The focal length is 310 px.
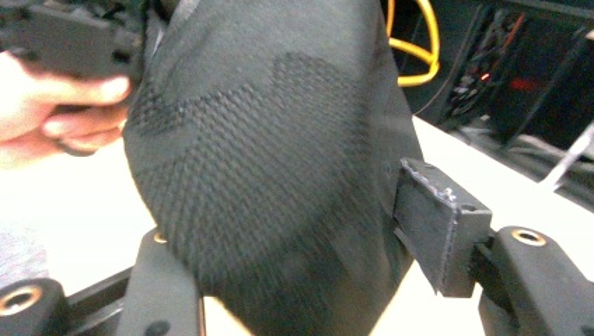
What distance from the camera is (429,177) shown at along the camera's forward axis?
91mm

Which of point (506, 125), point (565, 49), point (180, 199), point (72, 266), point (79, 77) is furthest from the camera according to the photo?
point (506, 125)

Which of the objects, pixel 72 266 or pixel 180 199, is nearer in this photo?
pixel 180 199

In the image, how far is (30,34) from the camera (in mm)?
145

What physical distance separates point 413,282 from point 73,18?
1.103ft

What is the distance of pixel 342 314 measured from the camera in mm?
99

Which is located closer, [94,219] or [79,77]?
[79,77]

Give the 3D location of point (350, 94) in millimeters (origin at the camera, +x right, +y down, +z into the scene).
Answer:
(17, -22, 93)

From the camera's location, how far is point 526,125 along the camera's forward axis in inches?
57.25

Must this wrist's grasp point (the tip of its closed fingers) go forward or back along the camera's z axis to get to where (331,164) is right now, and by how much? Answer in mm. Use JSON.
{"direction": "back", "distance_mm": 24}

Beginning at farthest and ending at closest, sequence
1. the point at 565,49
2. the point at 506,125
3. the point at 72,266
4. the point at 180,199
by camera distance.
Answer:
the point at 506,125, the point at 565,49, the point at 72,266, the point at 180,199

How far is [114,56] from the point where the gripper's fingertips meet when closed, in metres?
0.126

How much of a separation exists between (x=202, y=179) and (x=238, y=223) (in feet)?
0.049

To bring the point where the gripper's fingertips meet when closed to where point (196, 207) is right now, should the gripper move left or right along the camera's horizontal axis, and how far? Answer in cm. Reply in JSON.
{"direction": "left", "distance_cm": 3.5}

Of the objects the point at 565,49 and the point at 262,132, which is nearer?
the point at 262,132

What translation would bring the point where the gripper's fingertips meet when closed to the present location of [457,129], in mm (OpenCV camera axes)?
(992, -244, 1774)

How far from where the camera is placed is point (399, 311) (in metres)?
0.282

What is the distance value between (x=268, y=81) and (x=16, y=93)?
0.500 ft

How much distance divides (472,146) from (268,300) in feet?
6.455

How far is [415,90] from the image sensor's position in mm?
1608

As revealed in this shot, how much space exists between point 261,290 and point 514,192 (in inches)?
19.76

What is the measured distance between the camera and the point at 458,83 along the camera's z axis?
1.639 m

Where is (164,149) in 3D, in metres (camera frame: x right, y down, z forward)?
(-0.036, -0.005, 0.084)

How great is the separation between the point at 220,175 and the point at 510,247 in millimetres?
69

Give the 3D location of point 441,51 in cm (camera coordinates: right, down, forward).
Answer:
(67.6, -54.2, 140.7)

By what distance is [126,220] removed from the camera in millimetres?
339

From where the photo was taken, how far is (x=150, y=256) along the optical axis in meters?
0.065
